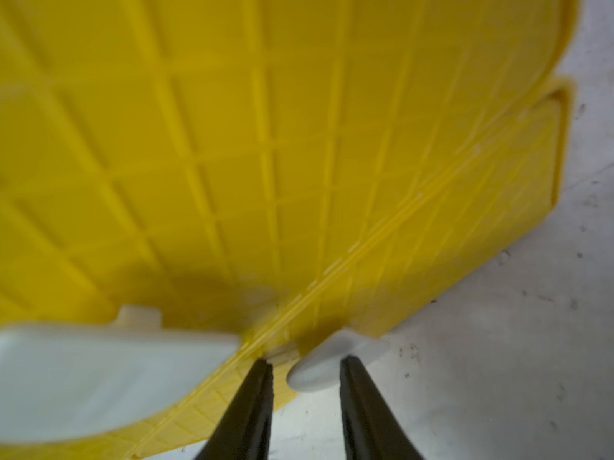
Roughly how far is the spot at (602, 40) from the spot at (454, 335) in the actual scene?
About 13 centimetres.
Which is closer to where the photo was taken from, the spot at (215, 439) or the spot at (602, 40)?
It's the spot at (215, 439).
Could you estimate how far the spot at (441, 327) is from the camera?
Maybe 12 centimetres.
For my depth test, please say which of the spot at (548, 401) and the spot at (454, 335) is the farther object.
The spot at (454, 335) lies farther out.
